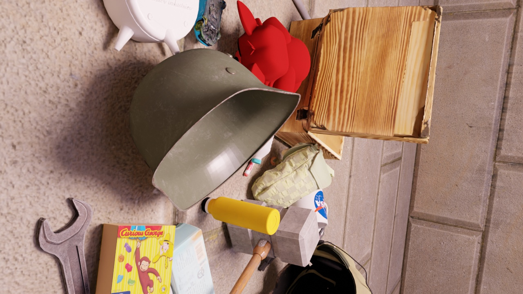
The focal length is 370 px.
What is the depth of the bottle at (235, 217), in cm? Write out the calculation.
Endpoints: (201, 203), (279, 224)
Actual span ≈ 14.0 cm
Apparent span = √((279 − 201)² + (224 − 203)²) = 81 px
Depth = focal length × actual span ÷ apparent span = 370 × 14.0 ÷ 81 = 64.0 cm
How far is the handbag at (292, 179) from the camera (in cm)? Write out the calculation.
Endpoints: (254, 198), (324, 158)
Actual span ≈ 18.0 cm
Apparent span = √((324 − 254)² + (198 − 158)²) = 81 px
Depth = focal length × actual span ÷ apparent span = 370 × 18.0 ÷ 81 = 82.2 cm
